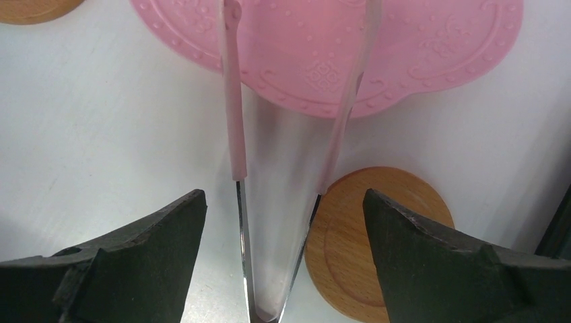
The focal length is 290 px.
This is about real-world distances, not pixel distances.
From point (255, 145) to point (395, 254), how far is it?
9.6cm

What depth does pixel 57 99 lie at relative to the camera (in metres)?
0.161

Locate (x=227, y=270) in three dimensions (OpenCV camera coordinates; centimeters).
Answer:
(-3.4, 6.2, 16.4)

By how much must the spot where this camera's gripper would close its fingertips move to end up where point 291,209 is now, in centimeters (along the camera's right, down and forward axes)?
(0.3, 1.1, 1.9)

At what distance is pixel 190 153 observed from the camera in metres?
0.166

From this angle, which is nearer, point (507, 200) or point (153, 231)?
point (153, 231)

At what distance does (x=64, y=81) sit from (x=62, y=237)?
0.285 ft

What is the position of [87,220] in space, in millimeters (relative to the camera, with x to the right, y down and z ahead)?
(-111, 33, 159)

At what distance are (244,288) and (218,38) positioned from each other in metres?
0.141

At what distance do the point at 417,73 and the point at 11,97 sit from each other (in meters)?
0.228

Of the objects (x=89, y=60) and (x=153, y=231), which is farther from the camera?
(x=89, y=60)

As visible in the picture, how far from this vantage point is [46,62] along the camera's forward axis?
0.531 feet

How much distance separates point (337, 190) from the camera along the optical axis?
0.166 meters

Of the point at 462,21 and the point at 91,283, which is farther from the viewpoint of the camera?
the point at 462,21

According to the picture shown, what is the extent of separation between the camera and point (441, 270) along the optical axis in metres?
0.076

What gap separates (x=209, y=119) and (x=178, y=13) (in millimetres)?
60

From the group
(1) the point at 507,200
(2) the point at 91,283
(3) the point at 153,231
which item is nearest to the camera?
(2) the point at 91,283

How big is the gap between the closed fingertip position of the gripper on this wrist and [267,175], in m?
0.023

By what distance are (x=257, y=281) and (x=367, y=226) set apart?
0.071m

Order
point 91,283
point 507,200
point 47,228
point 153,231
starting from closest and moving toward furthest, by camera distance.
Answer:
1. point 91,283
2. point 153,231
3. point 47,228
4. point 507,200

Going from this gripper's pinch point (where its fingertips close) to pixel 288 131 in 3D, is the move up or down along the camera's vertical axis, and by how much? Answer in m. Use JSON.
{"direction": "up", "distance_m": 0.035}

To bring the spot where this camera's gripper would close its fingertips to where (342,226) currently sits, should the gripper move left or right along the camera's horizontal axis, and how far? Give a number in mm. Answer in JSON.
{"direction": "right", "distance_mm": 33}

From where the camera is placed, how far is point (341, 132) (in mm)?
173

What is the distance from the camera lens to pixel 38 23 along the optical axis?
16.2 cm

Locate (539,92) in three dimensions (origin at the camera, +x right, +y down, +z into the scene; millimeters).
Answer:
(162, -45, 185)

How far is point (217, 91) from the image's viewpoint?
6.64 inches

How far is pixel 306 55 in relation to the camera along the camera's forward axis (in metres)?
0.167
